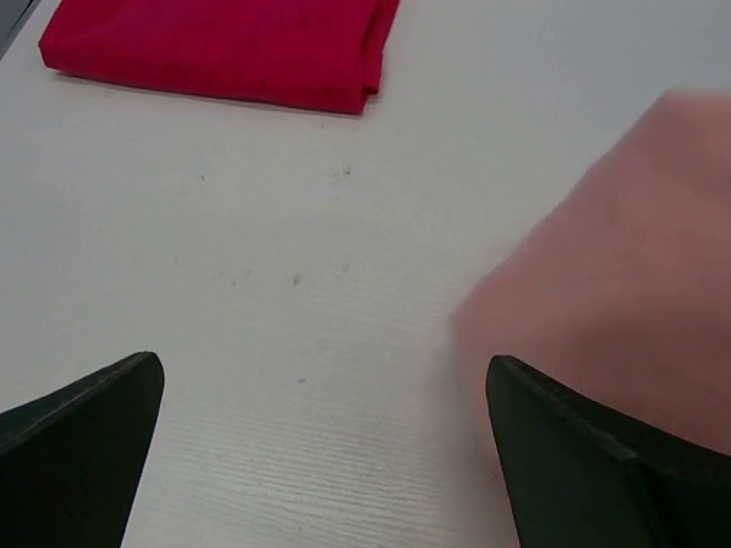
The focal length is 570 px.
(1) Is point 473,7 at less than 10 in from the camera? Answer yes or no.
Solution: No
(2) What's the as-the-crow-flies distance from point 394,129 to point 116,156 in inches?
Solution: 8 in
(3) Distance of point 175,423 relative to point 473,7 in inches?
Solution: 15 in
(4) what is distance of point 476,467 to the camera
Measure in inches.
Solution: 11 in
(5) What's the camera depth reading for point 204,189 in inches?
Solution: 14 in
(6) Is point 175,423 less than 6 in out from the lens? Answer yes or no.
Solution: No
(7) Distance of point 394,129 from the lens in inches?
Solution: 15 in
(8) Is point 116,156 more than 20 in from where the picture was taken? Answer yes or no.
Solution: No
